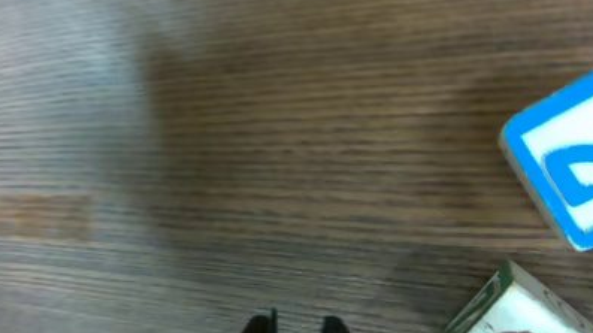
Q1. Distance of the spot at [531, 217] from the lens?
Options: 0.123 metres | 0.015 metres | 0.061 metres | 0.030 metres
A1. 0.123 metres

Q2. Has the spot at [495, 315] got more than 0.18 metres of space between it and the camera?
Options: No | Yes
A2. No

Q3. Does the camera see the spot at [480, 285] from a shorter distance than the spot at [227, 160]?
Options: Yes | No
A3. Yes

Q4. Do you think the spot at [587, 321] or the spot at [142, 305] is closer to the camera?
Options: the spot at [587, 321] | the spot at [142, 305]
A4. the spot at [587, 321]

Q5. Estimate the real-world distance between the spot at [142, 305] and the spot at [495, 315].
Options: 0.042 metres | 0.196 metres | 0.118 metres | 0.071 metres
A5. 0.118 metres

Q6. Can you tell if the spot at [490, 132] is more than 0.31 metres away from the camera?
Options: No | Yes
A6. No

